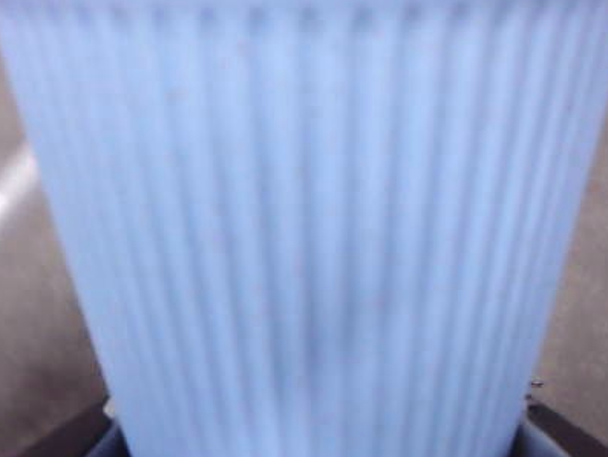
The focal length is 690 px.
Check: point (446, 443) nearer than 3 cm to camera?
No
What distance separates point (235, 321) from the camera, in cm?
6.5 cm
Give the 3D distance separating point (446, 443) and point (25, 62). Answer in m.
0.059 m
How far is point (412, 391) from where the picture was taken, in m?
0.071 m
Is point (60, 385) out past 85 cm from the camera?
No
